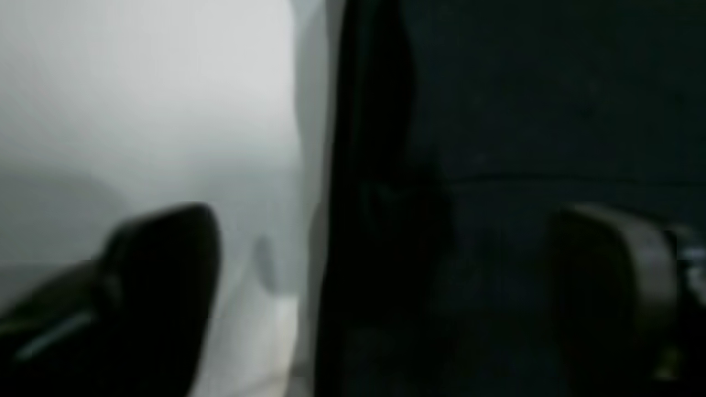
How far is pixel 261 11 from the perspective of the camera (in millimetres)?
153

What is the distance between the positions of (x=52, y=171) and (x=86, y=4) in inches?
1.93

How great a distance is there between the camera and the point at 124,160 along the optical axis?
0.156 metres

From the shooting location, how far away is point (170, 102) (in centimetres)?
15.4

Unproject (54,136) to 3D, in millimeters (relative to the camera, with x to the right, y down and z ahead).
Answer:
(-87, -18, 155)

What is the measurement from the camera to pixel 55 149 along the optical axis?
0.155 m

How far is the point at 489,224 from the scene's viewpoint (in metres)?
0.139

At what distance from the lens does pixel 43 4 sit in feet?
0.499

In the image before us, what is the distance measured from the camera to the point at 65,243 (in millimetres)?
158

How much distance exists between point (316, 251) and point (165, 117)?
59 millimetres

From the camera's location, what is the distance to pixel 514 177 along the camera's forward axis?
0.466 feet

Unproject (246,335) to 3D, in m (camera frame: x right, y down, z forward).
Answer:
(-0.034, 0.044, 0.160)

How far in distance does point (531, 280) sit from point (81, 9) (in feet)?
0.493

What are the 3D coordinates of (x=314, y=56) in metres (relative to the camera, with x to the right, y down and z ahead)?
(-0.011, -0.042, 0.154)

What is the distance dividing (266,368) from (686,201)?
14.4 centimetres

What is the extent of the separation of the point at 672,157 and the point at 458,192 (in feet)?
0.236

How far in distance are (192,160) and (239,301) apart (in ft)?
0.150

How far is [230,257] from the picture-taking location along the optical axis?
0.158 metres
